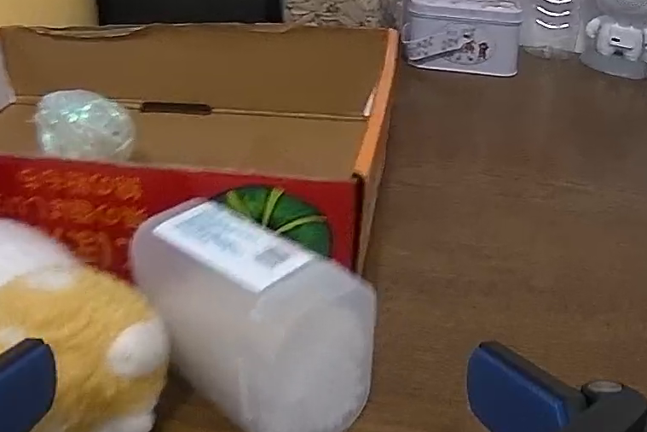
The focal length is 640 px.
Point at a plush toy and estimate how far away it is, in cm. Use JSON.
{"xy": [4, 282], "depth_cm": 21.2}
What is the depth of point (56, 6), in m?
0.575
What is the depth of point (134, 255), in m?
0.228
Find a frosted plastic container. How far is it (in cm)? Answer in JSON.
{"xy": [269, 324], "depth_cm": 18.0}
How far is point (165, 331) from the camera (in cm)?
20.0
